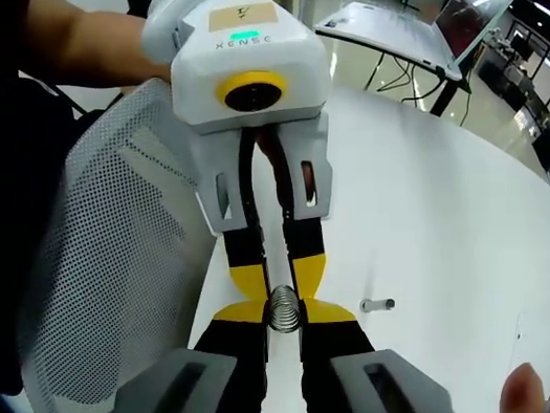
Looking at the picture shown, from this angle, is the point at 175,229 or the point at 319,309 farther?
the point at 175,229

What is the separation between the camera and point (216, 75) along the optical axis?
2.47 inches

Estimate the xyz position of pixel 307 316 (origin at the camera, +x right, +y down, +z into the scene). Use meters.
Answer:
(0.014, 0.048, 0.088)

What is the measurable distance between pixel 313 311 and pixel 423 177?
0.328m

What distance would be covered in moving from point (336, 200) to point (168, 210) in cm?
20.7

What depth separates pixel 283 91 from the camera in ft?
0.256

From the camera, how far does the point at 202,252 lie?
11.00 inches

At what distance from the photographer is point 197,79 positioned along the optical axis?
6.3 cm

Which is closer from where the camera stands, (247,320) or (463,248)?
(247,320)

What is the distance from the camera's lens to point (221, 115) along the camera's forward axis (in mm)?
94

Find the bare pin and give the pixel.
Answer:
(378, 305)

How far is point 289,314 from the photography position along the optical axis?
4.06 inches

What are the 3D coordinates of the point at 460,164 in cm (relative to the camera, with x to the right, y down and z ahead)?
(37.3, -8.5, 32.7)

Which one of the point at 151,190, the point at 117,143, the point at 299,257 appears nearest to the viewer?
the point at 299,257

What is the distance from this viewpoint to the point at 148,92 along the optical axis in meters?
0.164

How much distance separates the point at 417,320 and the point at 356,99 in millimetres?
402

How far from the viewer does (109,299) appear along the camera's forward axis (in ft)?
0.499

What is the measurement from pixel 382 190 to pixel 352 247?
0.338 feet
